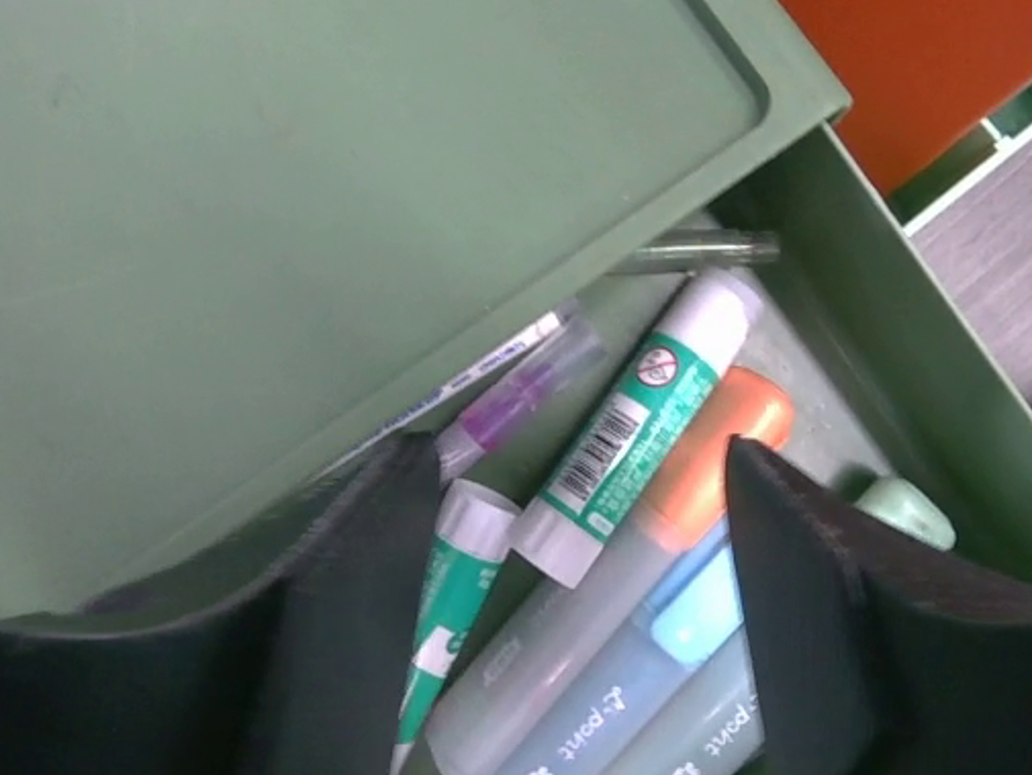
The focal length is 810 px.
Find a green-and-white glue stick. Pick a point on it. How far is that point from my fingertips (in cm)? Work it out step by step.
Where the fingertips would meet: pixel (578, 454), depth ≈ 14.9 cm
Green-and-white glue stick: pixel (475, 520), depth ≈ 18.7 cm
Forward = object depth − fingertip depth = 18.7 − 14.9 = 3.8 cm
Right of the fingertips ≈ -2.5 cm
Down from the fingertips ≈ 2.0 cm
Distance = √(forward² + right² + down²) = √(3.8² + (-2.5)² + 2.0²) = 5.0 cm
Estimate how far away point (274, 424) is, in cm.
13.5
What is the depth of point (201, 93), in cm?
13.9
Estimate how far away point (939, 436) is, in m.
0.189
